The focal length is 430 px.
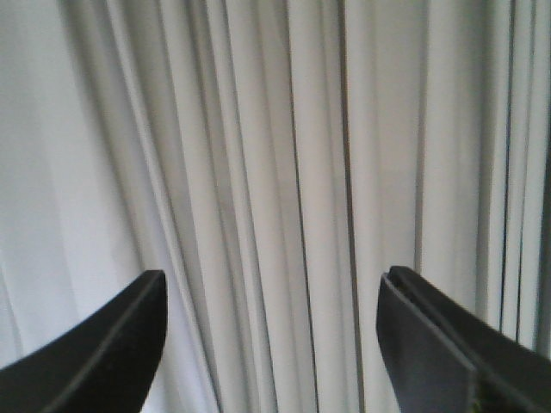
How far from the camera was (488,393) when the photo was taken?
6.5 cm

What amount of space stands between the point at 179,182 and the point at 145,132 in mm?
134

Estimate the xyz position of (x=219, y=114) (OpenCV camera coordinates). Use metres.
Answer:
(-0.118, -0.165, 0.878)

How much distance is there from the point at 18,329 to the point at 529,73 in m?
1.106

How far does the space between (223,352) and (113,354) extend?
3.322ft

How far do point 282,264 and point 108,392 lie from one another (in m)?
0.879

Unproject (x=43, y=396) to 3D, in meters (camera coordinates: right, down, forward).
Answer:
(-0.033, 0.029, 0.061)

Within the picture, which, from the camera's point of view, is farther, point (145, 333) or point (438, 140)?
point (438, 140)

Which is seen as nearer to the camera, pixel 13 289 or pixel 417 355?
pixel 417 355

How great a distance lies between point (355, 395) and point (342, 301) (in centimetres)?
28.4

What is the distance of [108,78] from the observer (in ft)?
2.696

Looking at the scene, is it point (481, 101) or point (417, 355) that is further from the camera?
point (481, 101)

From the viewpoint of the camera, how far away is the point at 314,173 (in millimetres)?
865

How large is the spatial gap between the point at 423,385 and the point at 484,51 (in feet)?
2.885

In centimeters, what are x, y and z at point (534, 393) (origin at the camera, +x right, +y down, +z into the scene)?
(3.7, 2.9, 6.2)

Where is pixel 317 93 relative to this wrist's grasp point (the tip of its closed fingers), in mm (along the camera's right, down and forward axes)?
(77, -221, 687)

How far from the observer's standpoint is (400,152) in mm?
898

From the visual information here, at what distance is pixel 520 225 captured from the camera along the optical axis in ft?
2.781

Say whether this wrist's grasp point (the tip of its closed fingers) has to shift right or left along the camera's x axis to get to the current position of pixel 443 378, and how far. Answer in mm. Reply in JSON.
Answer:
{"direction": "right", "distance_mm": 31}

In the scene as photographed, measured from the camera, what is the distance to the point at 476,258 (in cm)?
93.5

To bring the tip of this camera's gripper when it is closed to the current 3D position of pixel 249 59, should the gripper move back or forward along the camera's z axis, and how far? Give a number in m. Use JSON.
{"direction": "forward", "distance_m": 0.675}

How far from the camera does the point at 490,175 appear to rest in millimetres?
849

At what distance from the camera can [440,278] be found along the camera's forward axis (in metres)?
0.914

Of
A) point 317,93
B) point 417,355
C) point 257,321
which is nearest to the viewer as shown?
point 417,355

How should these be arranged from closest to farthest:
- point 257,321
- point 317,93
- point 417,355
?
point 417,355 → point 317,93 → point 257,321

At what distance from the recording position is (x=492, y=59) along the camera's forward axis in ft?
2.643

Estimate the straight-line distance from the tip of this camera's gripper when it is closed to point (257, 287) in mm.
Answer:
865
